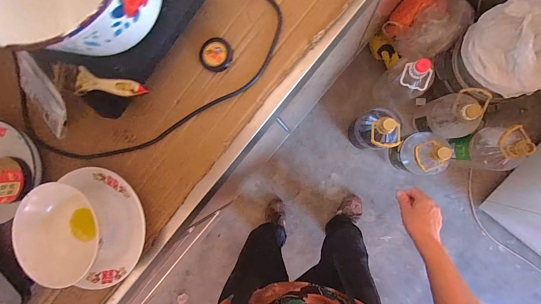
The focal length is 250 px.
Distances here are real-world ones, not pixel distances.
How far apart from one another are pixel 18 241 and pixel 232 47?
1.455ft

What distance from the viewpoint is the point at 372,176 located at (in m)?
1.103

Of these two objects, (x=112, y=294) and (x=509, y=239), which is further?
(x=509, y=239)

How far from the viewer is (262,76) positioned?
1.300 ft

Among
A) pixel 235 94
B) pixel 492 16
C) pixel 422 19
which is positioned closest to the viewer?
pixel 235 94

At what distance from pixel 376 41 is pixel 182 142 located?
97.9cm

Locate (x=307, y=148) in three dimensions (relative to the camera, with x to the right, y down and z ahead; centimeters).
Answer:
(17.0, -1.8, 112.2)

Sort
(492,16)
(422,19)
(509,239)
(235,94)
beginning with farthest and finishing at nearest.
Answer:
(509,239), (422,19), (492,16), (235,94)

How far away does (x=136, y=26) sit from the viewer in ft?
1.041

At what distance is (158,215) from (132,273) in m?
0.119

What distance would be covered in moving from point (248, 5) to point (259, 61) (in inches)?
3.70

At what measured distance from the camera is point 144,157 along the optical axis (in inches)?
16.64

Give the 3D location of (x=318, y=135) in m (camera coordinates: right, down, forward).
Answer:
(0.221, -0.074, 1.124)

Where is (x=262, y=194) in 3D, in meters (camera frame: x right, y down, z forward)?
(-0.039, 0.198, 1.150)

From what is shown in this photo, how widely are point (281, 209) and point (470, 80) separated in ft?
2.781

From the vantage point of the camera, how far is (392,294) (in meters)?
1.061

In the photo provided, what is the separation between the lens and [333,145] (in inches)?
44.18

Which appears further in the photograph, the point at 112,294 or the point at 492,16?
the point at 492,16

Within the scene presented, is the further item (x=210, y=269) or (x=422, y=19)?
(x=210, y=269)

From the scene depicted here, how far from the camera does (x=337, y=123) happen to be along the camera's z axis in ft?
3.685

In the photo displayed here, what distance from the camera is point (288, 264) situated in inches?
43.05

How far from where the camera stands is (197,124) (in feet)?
1.350

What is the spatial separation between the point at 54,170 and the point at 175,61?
28.4cm
